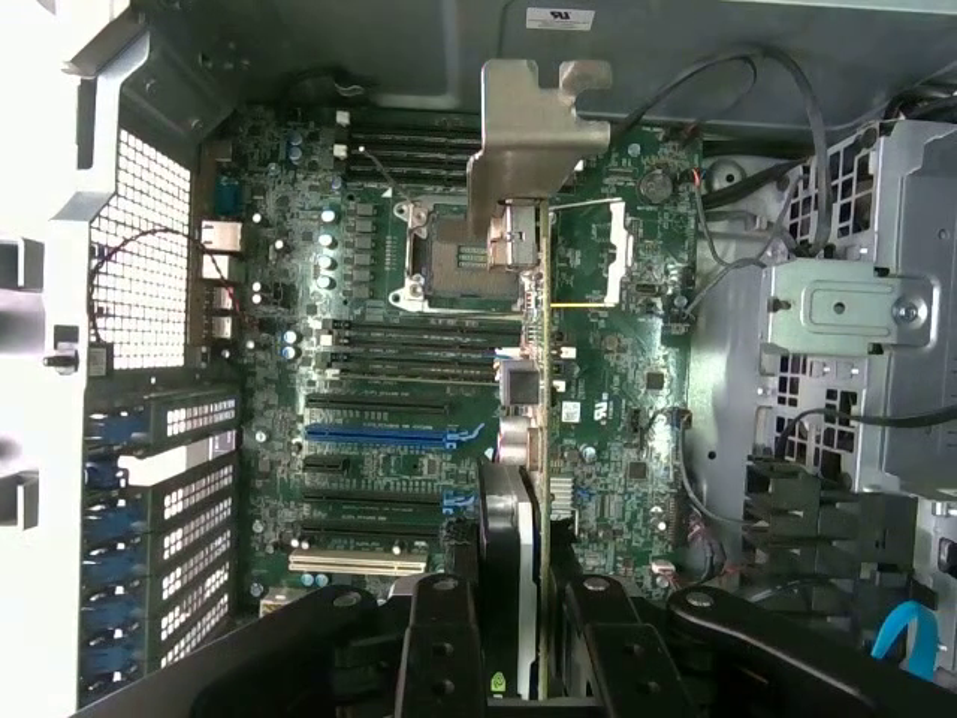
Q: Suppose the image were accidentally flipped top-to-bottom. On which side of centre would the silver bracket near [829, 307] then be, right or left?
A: Right.
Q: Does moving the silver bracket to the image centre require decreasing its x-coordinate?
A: Yes.
